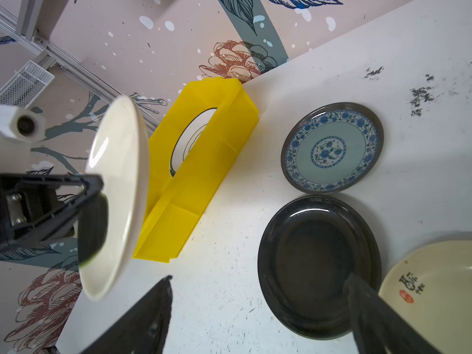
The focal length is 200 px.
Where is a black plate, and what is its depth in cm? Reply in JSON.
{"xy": [312, 263], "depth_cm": 25.0}
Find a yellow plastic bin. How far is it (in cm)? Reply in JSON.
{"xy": [199, 171], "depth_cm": 37.7}
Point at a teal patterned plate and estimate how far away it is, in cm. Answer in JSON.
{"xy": [331, 147], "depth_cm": 31.1}
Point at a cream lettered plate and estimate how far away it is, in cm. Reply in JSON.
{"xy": [469, 297], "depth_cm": 17.1}
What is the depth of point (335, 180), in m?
0.28
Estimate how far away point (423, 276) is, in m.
0.19
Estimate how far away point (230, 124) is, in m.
0.40
